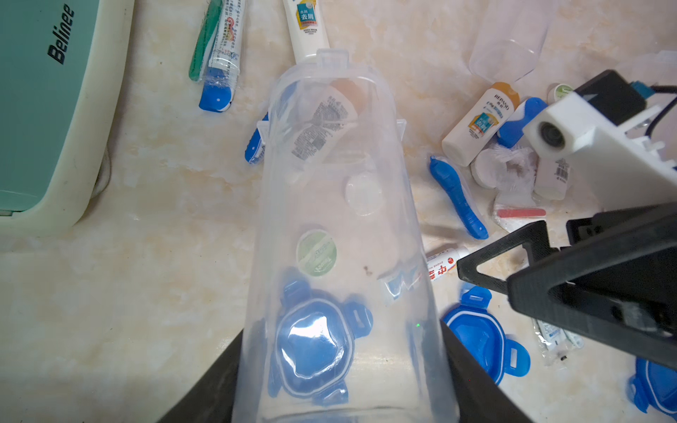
Seen from the camera, of the spot at 538,196 and the spot at 151,208 the further one is the spot at 538,196.
Seen from the camera, of the spot at 550,316 and the spot at 408,28 the further one is the spot at 408,28.
Seen from the camera, of the spot at 132,52 and the spot at 511,135 the further one is the spot at 511,135.
The distance between the camera and the spot at 464,374 comes out to 2.7 inches.
